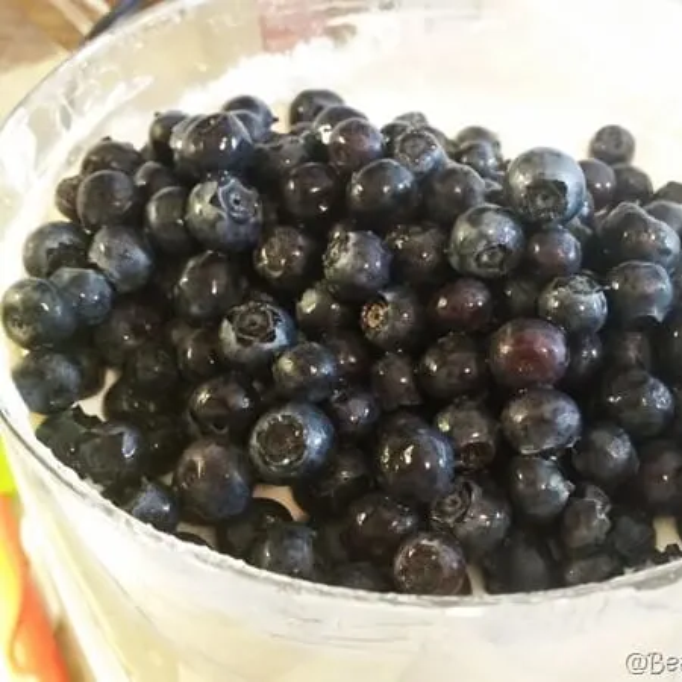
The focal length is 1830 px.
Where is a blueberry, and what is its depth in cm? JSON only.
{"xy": [414, 461], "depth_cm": 28.9}
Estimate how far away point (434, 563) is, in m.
0.283
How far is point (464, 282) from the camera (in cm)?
30.7
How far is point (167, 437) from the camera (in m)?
0.312
